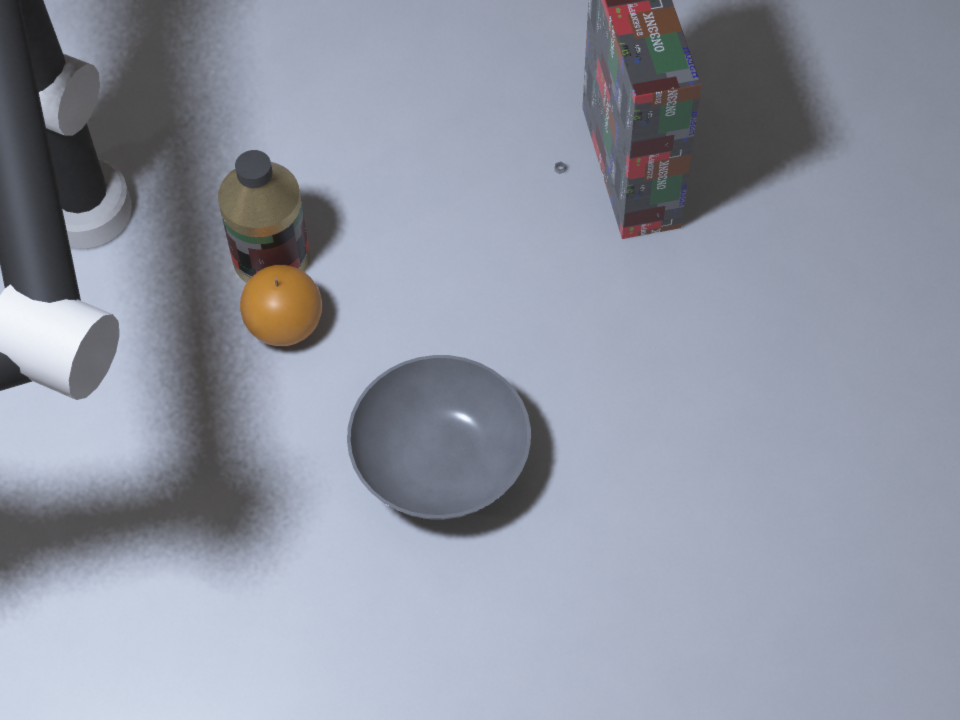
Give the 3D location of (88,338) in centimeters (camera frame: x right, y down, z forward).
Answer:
(-25.9, -1.4, 125.3)

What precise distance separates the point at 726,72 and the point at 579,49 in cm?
14.2

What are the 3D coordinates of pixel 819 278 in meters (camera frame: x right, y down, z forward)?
(0.302, -0.072, 1.681)

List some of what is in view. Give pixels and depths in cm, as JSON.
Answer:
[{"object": "box", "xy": [641, 110], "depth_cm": 154.1}, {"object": "bowl", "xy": [439, 436], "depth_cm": 160.3}]

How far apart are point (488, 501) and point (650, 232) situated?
324 mm

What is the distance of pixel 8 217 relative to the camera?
1.271m

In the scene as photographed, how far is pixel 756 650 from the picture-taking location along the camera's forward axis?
1509 millimetres

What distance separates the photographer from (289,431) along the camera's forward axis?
1.612 m

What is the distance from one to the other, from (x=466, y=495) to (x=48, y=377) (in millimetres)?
431

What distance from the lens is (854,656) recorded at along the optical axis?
150.5 centimetres

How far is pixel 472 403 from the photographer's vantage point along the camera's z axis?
1607mm

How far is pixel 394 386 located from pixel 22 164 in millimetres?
428

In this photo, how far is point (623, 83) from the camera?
156.1cm

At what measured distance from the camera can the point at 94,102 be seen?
1.584 meters

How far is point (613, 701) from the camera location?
1.489m

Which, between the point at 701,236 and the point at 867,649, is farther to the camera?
the point at 701,236

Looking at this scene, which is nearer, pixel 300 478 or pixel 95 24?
pixel 300 478
